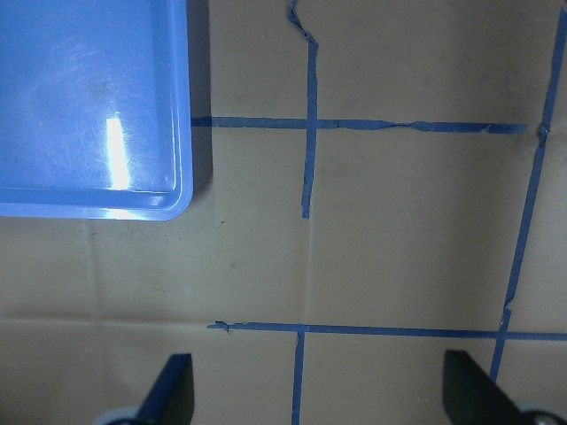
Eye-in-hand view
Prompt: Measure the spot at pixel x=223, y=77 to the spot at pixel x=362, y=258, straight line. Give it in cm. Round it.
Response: About 24 cm.

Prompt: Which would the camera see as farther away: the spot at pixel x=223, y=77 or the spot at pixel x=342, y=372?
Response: I think the spot at pixel x=342, y=372.

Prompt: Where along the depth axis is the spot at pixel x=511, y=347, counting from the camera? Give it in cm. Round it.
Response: The camera is 49 cm from the spot at pixel x=511, y=347.

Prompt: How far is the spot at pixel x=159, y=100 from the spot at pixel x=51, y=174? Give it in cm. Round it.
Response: roughly 15 cm

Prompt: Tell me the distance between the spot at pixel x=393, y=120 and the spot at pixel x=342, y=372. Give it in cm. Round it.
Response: Close to 31 cm.

